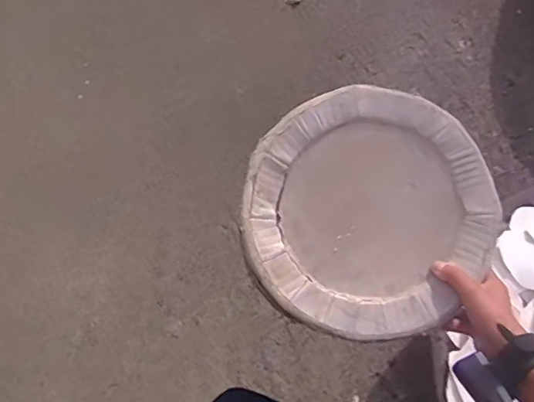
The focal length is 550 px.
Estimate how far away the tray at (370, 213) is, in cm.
64.2
